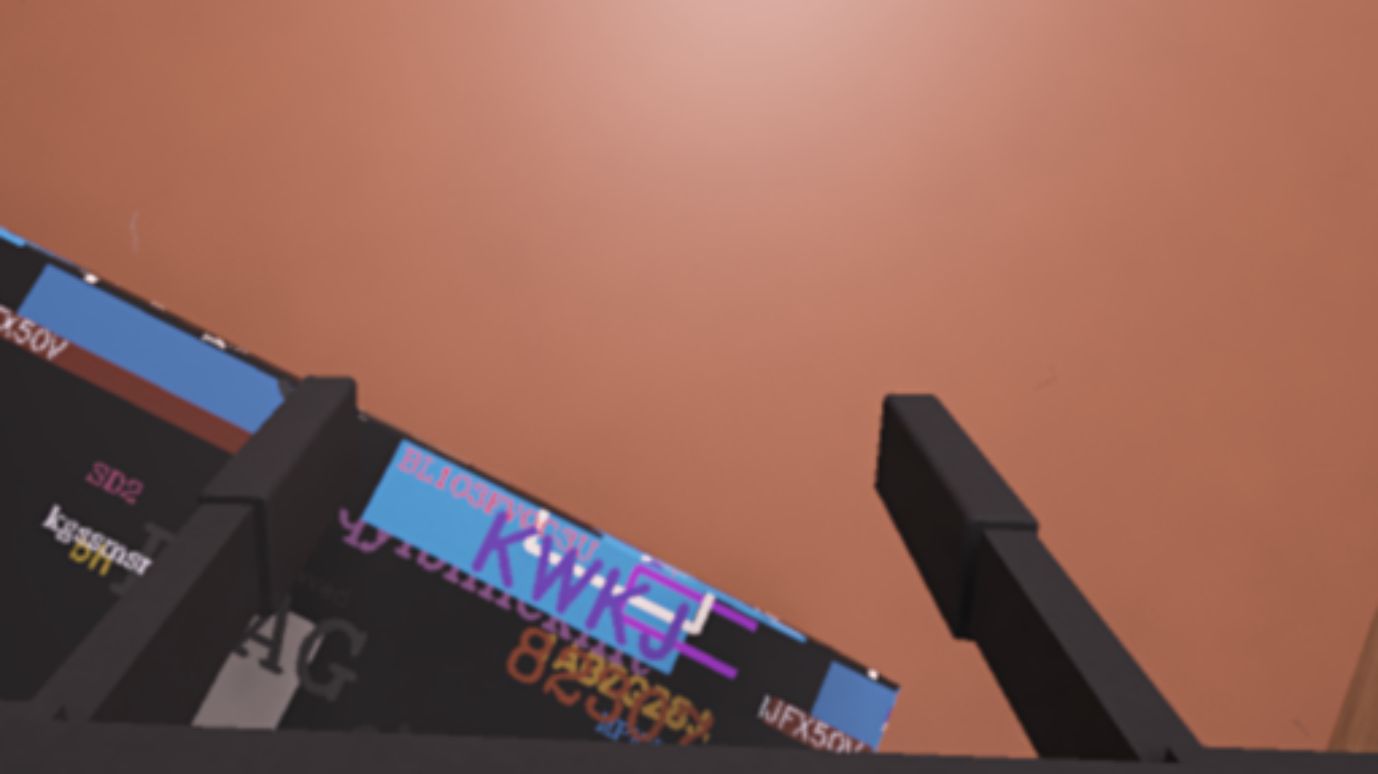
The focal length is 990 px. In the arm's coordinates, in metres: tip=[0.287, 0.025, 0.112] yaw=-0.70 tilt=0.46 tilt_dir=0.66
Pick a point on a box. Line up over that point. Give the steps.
Box: at (84, 435)
Going straight down, the gripper lands at: (580, 444)
Offset right in the image ~ -0.085 m
Offset up in the image ~ -0.003 m
Image right, in the arm's axes = (cos(yaw), sin(yaw)) = (cos(-0.70), sin(-0.70)) = (0.765, -0.644)
Image up, in the arm's axes = (-sin(yaw), cos(yaw)) = (0.644, 0.765)
Move = offset right * image right + offset up * image up = -0.085 * (0.765, -0.644) + (-0.003) * (0.644, 0.765) = (-0.067, 0.052) m
Goal = tip + move = (0.287, 0.025) + (-0.067, 0.052) = (0.220, 0.077) m
Length of the move = sqrt((-0.067)**2 + 0.052**2) = 0.085 m
Already lined up (within 0.02 m)? 0.085 >= 0.02, so no
